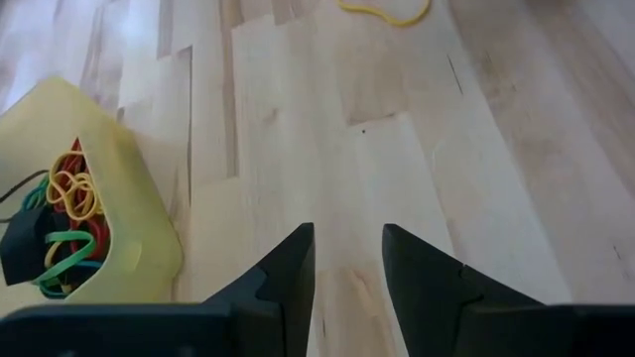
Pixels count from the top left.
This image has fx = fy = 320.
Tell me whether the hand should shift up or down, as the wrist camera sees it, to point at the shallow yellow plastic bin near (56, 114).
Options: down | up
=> up
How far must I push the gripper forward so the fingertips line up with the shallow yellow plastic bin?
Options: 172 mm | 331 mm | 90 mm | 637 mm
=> 172 mm
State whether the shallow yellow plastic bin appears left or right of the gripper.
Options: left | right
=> left
